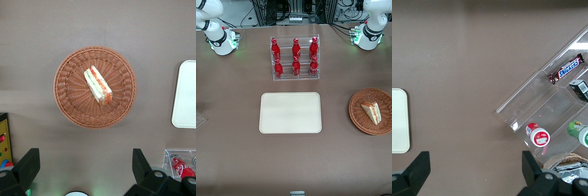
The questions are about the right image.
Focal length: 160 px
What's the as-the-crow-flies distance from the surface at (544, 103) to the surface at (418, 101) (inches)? 19.0
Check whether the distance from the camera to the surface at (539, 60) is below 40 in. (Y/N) Y
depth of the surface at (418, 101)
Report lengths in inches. 24.4
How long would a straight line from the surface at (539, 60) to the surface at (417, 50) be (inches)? 17.8
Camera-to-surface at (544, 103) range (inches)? 24.5
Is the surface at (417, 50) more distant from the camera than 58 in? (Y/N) N
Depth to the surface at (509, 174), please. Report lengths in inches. 26.0
